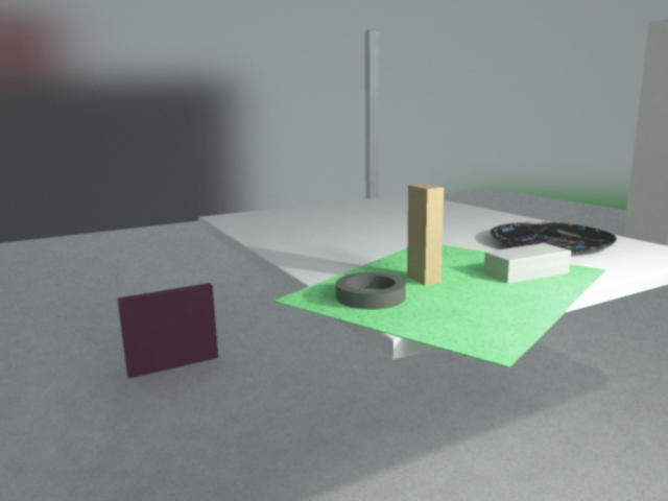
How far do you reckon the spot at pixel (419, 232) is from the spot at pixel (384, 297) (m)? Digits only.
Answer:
0.152
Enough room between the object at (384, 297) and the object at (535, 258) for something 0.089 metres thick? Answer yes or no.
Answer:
Yes.
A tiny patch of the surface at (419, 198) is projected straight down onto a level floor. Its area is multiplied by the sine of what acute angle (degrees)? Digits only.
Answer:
0
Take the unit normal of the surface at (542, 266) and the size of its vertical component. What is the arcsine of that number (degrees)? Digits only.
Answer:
0
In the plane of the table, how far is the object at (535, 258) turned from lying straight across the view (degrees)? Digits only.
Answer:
23
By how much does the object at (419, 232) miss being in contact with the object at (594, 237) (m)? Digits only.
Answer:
0.238
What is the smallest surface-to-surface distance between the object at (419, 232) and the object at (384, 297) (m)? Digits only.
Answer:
0.050
